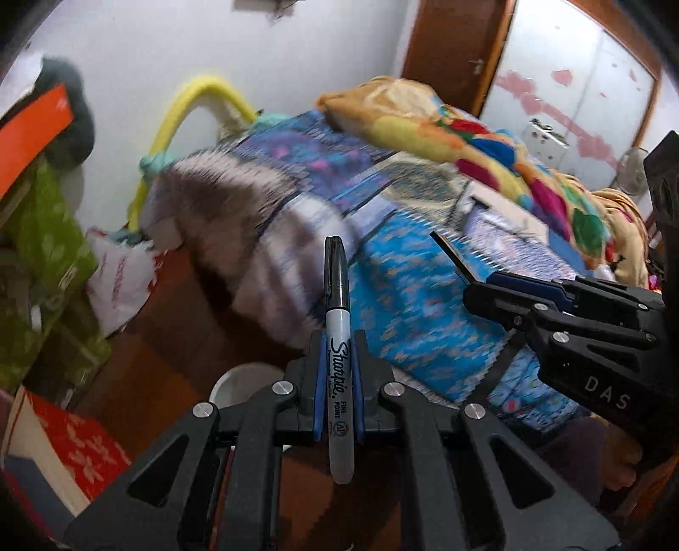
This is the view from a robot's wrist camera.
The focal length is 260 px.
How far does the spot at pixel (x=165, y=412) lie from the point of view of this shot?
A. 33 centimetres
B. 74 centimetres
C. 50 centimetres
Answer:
C
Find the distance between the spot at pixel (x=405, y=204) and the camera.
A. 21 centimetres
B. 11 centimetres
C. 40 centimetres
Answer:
C
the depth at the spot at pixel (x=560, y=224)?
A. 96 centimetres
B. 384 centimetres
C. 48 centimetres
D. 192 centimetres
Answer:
C
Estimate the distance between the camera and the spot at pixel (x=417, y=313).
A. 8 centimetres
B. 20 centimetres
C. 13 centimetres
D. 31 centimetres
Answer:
D
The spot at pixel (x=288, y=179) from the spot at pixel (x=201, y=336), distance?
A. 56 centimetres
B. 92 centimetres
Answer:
A
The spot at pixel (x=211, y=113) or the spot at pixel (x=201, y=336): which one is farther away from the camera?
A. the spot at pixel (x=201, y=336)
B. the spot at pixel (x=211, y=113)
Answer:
B
